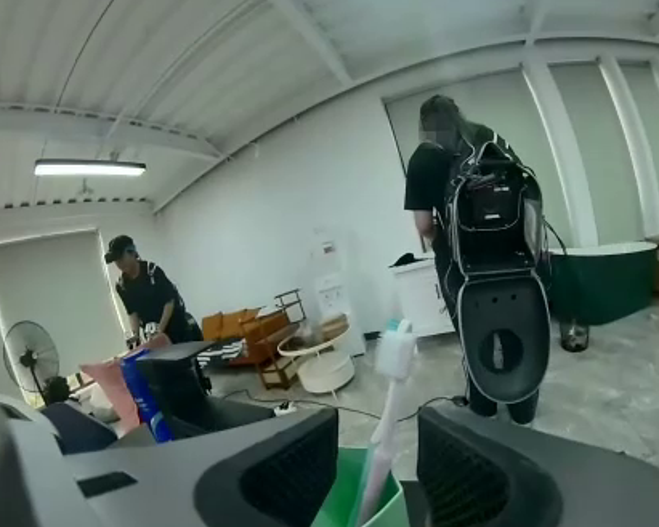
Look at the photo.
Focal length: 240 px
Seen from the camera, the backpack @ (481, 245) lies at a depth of 0.72 m.
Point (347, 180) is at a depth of 2.57 m.
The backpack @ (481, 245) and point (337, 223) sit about 2.01 m from each other.
